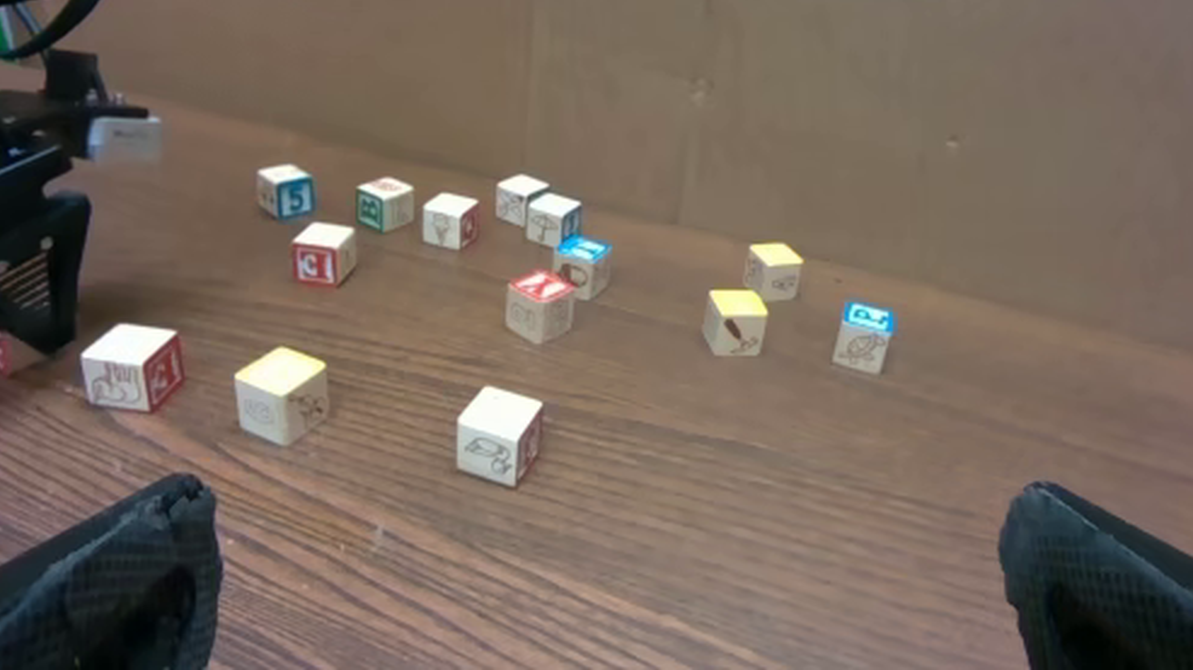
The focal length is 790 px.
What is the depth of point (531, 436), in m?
0.365
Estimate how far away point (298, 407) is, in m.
0.367
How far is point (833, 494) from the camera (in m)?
0.380
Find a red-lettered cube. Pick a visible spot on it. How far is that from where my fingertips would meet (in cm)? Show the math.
Where the fingertips would meet: pixel (627, 520), depth: about 9.5 cm
Red-lettered cube: pixel (327, 243), depth: about 49.4 cm
Forward = object depth - fingertip depth = 49.4 - 9.5 = 39.9 cm
Right of the fingertips: about -19.0 cm
Down from the fingertips: about -2.8 cm
Distance = sqrt(forward^2 + right^2 + down^2) = sqrt(39.9^2 + (-19.0)^2 + (-2.8)^2) = 44.3 cm
